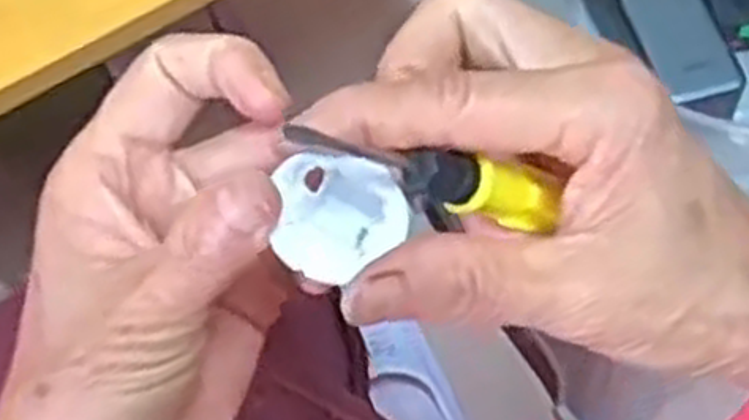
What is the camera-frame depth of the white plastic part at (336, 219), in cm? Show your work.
Edges: (275, 223), (423, 223)
Actual size parallel to the image plane: about 3.4 cm
Size in pixels = 423 - 275 = 148 px
Focal length: about 1140 px
Distance = focal length * actual size / size in pixels = 1140 * 3.4 / 148 = 26.2 cm
